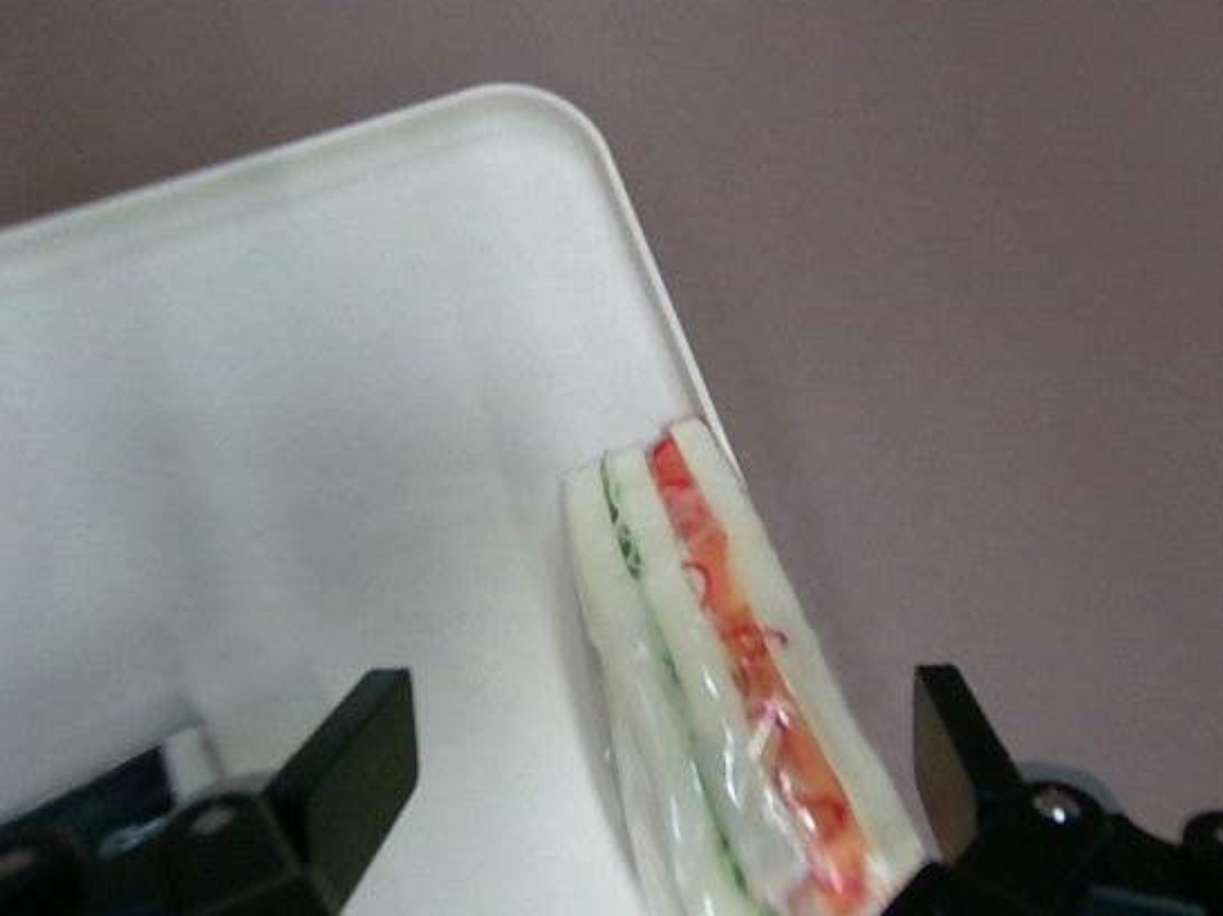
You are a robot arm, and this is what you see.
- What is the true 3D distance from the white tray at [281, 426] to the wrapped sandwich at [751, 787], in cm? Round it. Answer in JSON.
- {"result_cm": 17}
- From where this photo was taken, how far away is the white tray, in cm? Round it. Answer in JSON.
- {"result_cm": 26}
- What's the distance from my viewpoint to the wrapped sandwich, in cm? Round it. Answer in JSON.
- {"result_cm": 20}
